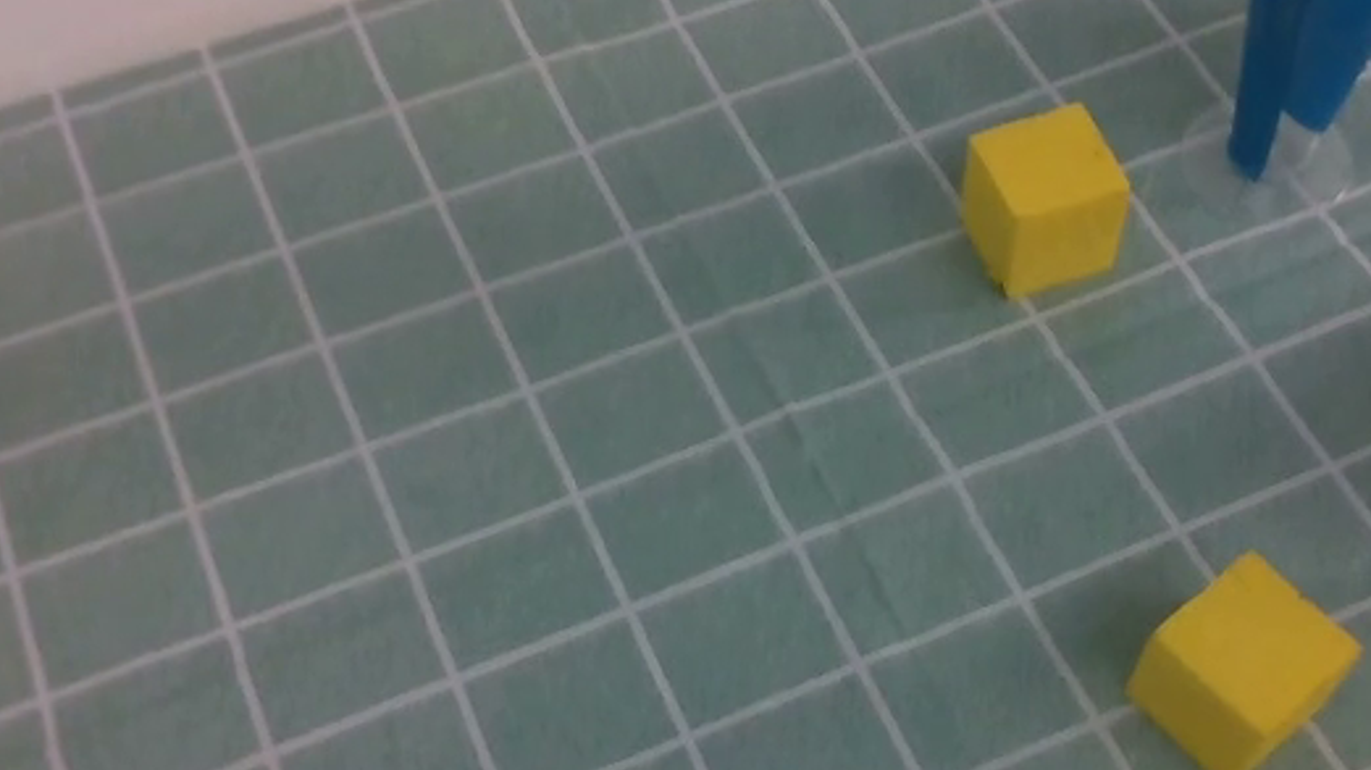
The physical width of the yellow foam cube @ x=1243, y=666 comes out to 0.047m.
